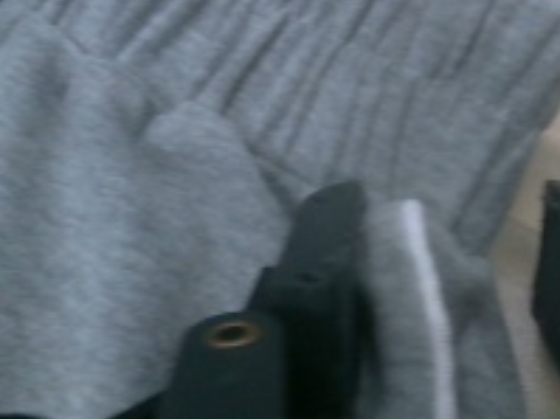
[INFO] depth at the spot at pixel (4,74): 131 mm
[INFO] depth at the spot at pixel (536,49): 94 mm
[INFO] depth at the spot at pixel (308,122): 116 mm
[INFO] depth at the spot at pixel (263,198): 109 mm
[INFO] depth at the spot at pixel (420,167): 99 mm
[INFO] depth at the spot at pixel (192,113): 126 mm
